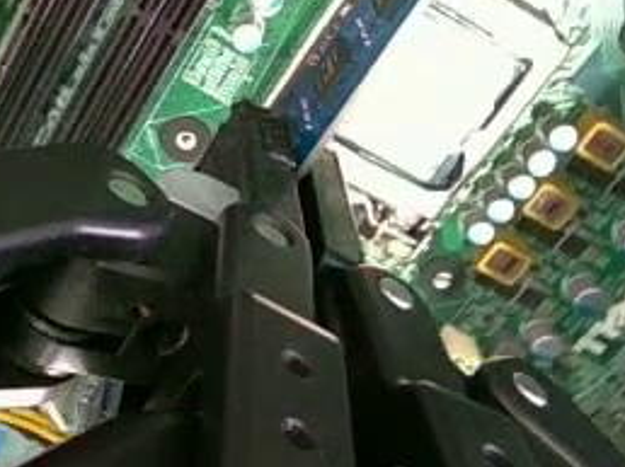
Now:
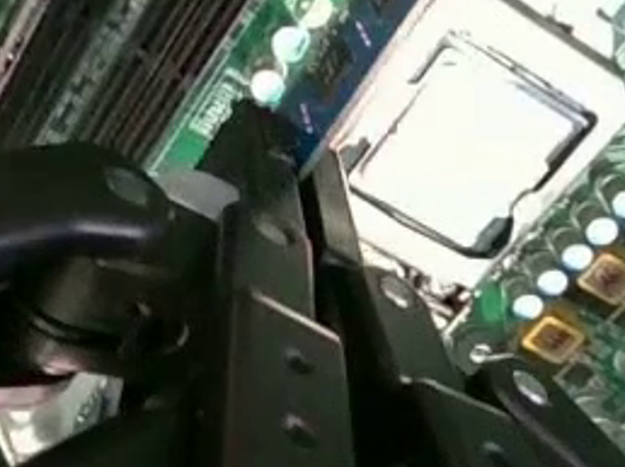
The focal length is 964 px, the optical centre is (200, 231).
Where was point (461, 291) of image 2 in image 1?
[423, 222]
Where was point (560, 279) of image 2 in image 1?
[508, 207]
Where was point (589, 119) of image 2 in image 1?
[526, 64]
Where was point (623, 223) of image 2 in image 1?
[561, 156]
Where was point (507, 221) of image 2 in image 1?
[459, 156]
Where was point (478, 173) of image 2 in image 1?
[432, 113]
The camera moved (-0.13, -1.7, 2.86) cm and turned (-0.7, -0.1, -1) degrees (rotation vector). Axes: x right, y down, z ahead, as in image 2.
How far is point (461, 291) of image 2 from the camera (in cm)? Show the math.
In image 1: (423, 222)
Lens distortion: small
With the camera's turn undone = (423, 222) rotated by (0.7, 0.1, 1) degrees = (425, 214)
Disparity in y = 214 - 291 = -77 px
Pixels from centre = 214 - 231 = -17 px
Depth = (focal length · move down - pixels from centre · move ahead) / disparity = (964 · (-1.7) - (-17) · 2.86) / (-77) = (-1638.8 - (-48.62)) / (-77) = -1590.18 / (-77) = 20.7 cm
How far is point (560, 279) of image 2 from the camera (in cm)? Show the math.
In image 1: (508, 207)
Lens distortion: small
With the camera's turn undone = (508, 207) rotated by (0.7, 0.1, 1) degrees = (510, 201)
Disparity in y = 201 - 279 = -78 px
Pixels from centre = 201 - 231 = -30 px
Depth = (focal length · move down - pixels from centre · move ahead) / disparity = (964 · (-1.7) - (-30) · 2.86) / (-78) = (-1638.8 - (-85.8)) / (-78) = -1553 / (-78) = 19.9 cm
